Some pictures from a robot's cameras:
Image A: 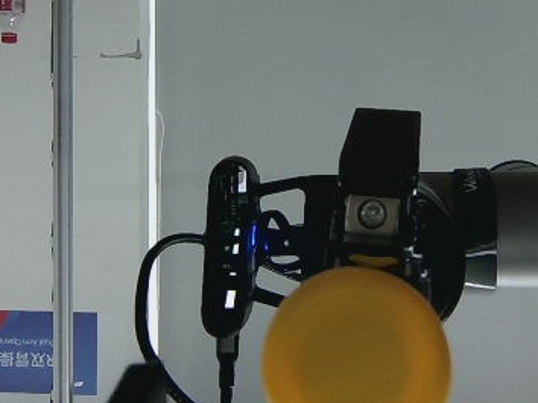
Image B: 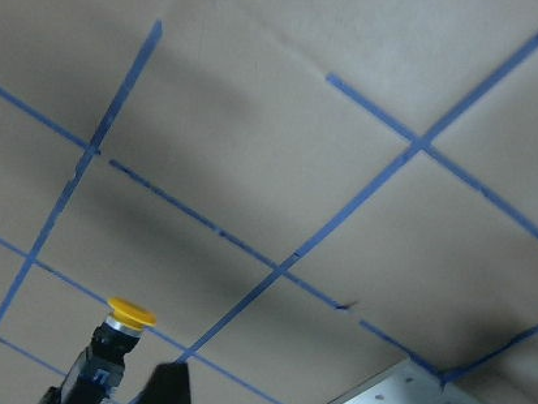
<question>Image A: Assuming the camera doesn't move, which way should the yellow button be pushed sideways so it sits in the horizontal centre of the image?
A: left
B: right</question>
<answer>A: left</answer>
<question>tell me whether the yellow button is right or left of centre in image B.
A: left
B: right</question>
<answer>A: left</answer>
